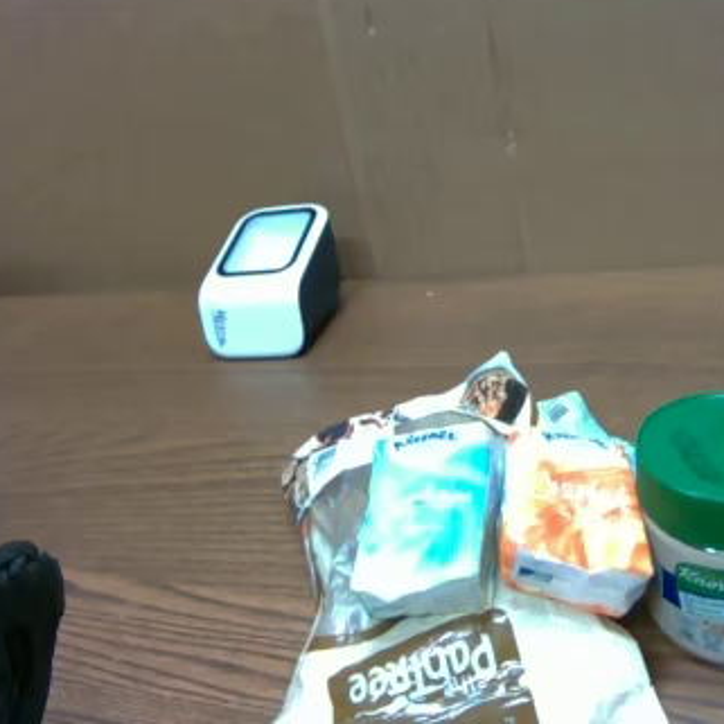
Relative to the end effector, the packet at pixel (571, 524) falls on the right.
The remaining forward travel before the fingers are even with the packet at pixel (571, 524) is fourteen centimetres.
